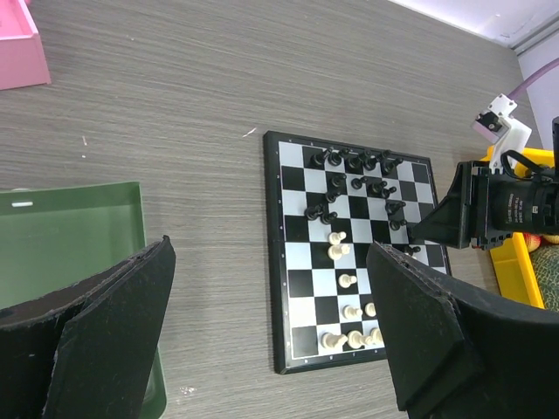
If the green tray at x=90, y=224 were pushed directly toward the centre of the photo, which way would it move in the image, right or left? Right
To push the black pawn at x=393, y=207 away from the gripper, which side of it should your hand go on, right or left, as seen from the camera? Left
